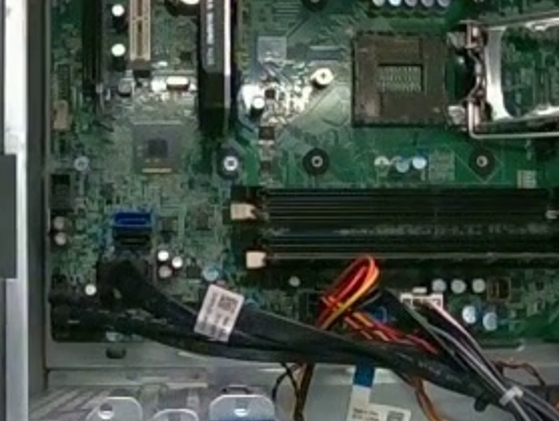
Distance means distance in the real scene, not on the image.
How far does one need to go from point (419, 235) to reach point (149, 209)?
11.9cm

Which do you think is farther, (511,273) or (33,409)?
(511,273)

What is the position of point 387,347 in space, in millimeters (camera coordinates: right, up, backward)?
(40, -51, -296)

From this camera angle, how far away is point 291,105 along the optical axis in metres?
0.37

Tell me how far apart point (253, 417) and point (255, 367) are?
0.433 ft

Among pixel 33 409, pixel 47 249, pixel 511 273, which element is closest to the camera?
pixel 33 409

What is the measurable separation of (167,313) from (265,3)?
0.16 meters

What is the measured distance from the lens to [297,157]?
364mm

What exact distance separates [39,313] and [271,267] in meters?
0.10

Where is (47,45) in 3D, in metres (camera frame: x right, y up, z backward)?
(-0.104, 0.074, -0.358)

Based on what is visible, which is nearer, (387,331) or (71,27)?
(387,331)

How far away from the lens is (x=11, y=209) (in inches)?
7.78

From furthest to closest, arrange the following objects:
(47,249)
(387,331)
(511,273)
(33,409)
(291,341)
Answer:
(511,273), (47,249), (387,331), (291,341), (33,409)

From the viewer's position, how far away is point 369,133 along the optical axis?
14.55 inches

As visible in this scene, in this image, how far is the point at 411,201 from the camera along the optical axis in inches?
14.15

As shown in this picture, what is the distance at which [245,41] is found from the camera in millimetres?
370

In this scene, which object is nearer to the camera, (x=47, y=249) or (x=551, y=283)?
(x=47, y=249)

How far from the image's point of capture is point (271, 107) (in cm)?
36.6

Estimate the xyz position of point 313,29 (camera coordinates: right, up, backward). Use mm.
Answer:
(14, 81, -373)

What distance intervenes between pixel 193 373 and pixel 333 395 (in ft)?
0.21

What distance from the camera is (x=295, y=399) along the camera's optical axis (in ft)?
1.00

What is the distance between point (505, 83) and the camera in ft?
1.24

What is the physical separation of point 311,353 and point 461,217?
4.37 inches
